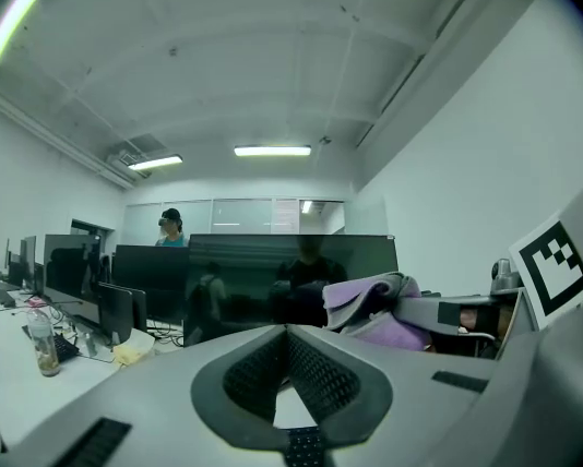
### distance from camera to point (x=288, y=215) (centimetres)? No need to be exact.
346 cm

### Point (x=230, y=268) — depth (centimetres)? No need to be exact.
43 cm

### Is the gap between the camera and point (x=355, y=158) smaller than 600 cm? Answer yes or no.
Yes

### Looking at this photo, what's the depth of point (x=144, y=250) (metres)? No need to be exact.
0.78 m

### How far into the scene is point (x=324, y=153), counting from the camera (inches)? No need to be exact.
144 in

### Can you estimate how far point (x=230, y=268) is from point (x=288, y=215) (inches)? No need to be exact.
120 in

